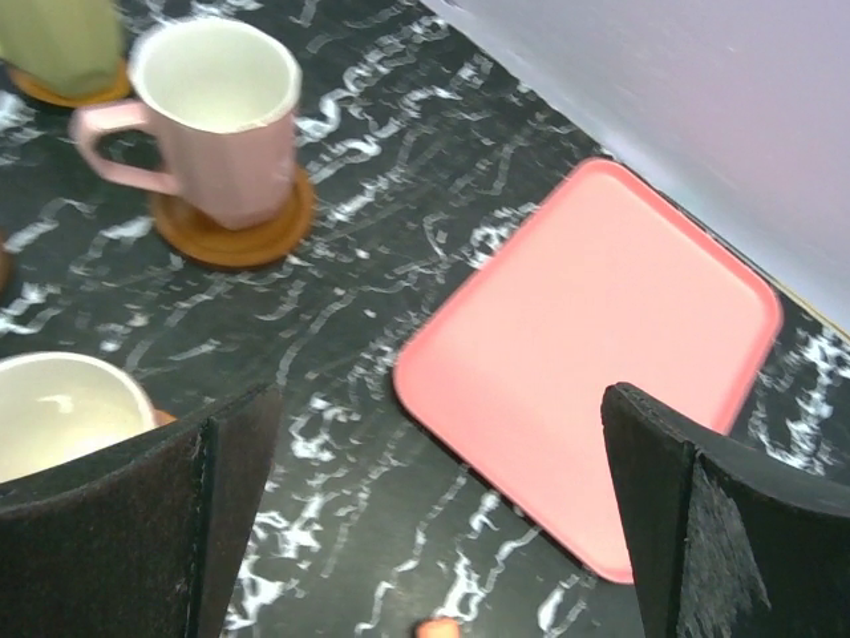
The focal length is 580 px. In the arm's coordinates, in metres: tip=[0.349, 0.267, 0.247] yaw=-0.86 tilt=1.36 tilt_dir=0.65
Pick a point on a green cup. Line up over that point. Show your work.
Green cup: at (55, 36)
Going straight down, the gripper lands at: (355, 526)
Gap right in the image ~ -0.213 m
Gap up in the image ~ 0.275 m
Image right, in the arm's axes = (cos(yaw), sin(yaw)) = (cos(-0.86), sin(-0.86)) = (0.652, -0.758)
Image up, in the arm's axes = (-sin(yaw), cos(yaw)) = (0.758, 0.652)
Move = gap right * image right + gap up * image up = -0.213 * (0.652, -0.758) + 0.275 * (0.758, 0.652) = (0.070, 0.341) m
Target = tip + move = (0.349, 0.267) + (0.070, 0.341) = (0.419, 0.608) m
Distance to move = sqrt(0.070**2 + 0.341**2) = 0.348 m
Lined up already (within 0.02 m)? 0.348 >= 0.02, so no
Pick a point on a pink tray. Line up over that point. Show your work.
Pink tray: at (610, 299)
Going straight down, the gripper lands at: (355, 526)
Gap right in the image ~ 0.191 m
Gap up in the image ~ 0.179 m
Image right, in the arm's axes = (cos(yaw), sin(yaw)) = (cos(-0.86), sin(-0.86)) = (0.652, -0.758)
Image up, in the arm's axes = (-sin(yaw), cos(yaw)) = (0.758, 0.652)
Move = gap right * image right + gap up * image up = 0.191 * (0.652, -0.758) + 0.179 * (0.758, 0.652) = (0.260, -0.028) m
Target = tip + move = (0.349, 0.267) + (0.260, -0.028) = (0.609, 0.239) m
Distance to move = sqrt(0.260**2 + (-0.028)**2) = 0.262 m
Lined up already (within 0.02 m)? 0.262 >= 0.02, so no
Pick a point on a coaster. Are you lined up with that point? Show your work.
Coaster: at (254, 246)
Going straight down, the gripper lands at: (355, 526)
Gap right in the image ~ -0.084 m
Gap up in the image ~ 0.179 m
Image right, in the arm's axes = (cos(yaw), sin(yaw)) = (cos(-0.86), sin(-0.86)) = (0.652, -0.758)
Image up, in the arm's axes = (-sin(yaw), cos(yaw)) = (0.758, 0.652)
Move = gap right * image right + gap up * image up = -0.084 * (0.652, -0.758) + 0.179 * (0.758, 0.652) = (0.081, 0.180) m
Target = tip + move = (0.349, 0.267) + (0.081, 0.180) = (0.430, 0.447) m
Distance to move = sqrt(0.081**2 + 0.180**2) = 0.197 m
Lined up (within 0.02 m)? 0.197 >= 0.02, so no
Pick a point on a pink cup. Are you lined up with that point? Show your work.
Pink cup: at (215, 73)
Going straight down, the gripper lands at: (355, 526)
Gap right in the image ~ -0.107 m
Gap up in the image ~ 0.230 m
Image right, in the arm's axes = (cos(yaw), sin(yaw)) = (cos(-0.86), sin(-0.86)) = (0.652, -0.758)
Image up, in the arm's axes = (-sin(yaw), cos(yaw)) = (0.758, 0.652)
Move = gap right * image right + gap up * image up = -0.107 * (0.652, -0.758) + 0.230 * (0.758, 0.652) = (0.105, 0.231) m
Target = tip + move = (0.349, 0.267) + (0.105, 0.231) = (0.454, 0.498) m
Distance to move = sqrt(0.105**2 + 0.231**2) = 0.254 m
Lined up (within 0.02 m)? 0.254 >= 0.02, so no
